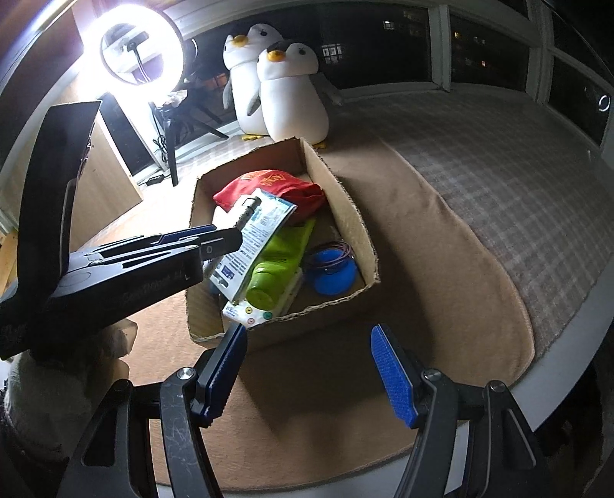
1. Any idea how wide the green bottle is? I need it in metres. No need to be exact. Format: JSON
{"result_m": 0.04}
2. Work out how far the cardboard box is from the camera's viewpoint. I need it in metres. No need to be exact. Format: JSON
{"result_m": 0.17}
